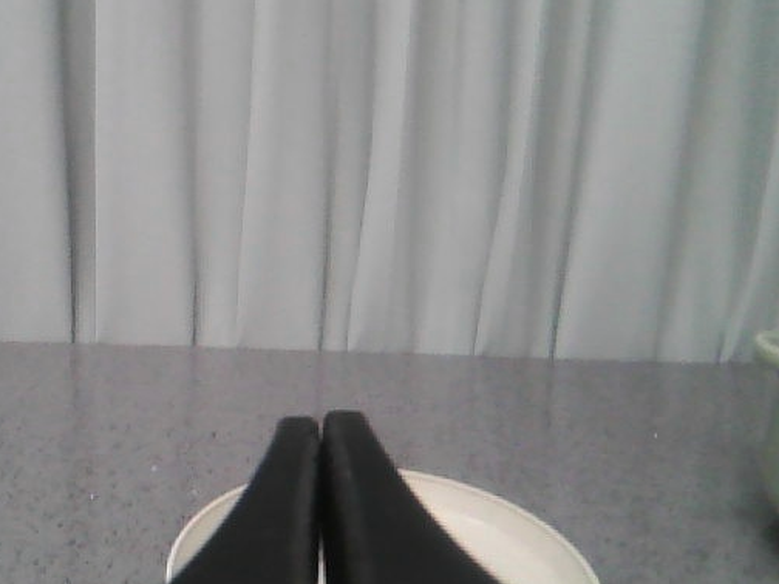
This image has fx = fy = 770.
Q1. i need the depth for the white plate located at column 509, row 541
Answer in mm.
A1. It's roughly 402 millimetres from the lens.

Q2. How much should the hand move in the plane at right angles to the fingers to point right at the white plate located at column 509, row 541, in mm?
A2. Just 104 millimetres right and 205 millimetres down.

